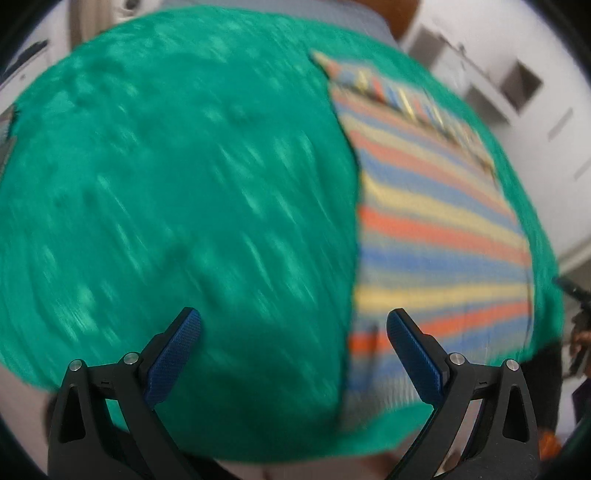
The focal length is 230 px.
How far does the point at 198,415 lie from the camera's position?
0.076 meters

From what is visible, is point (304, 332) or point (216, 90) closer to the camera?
point (304, 332)

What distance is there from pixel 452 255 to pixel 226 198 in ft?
0.548

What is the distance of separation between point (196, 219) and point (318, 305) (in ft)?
0.248

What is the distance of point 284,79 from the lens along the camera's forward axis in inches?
7.81

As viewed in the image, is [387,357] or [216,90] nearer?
[387,357]

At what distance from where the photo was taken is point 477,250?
0.161 meters

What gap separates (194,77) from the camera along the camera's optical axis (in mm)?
171

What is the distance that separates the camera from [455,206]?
0.575 ft

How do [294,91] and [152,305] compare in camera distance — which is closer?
[152,305]

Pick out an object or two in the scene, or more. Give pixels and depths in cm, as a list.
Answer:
- green bedspread (184,184): 11.8 cm
- striped garment (436,221): 15.7 cm

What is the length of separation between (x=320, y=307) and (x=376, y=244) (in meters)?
0.053

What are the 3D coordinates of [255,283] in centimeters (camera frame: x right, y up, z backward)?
(-1.8, -1.8, -10.6)

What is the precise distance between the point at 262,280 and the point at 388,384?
9.2 centimetres

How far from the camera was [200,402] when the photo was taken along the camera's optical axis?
0.079 metres

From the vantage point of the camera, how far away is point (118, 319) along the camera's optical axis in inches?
3.18

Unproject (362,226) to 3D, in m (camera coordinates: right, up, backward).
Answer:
(0.042, 0.011, -0.134)

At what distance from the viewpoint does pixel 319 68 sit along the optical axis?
244 mm
